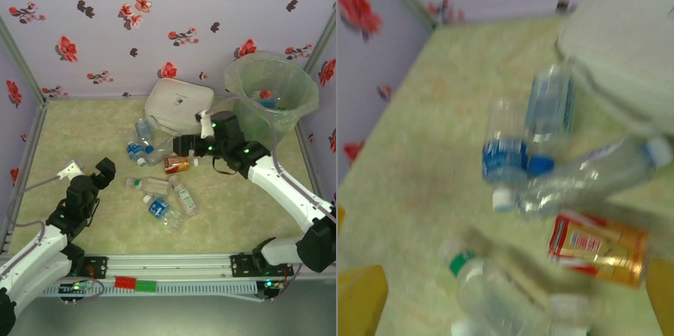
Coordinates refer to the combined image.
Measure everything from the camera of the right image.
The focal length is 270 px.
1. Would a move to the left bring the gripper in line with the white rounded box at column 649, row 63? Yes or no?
no
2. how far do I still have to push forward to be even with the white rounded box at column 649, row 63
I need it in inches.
8.8 inches
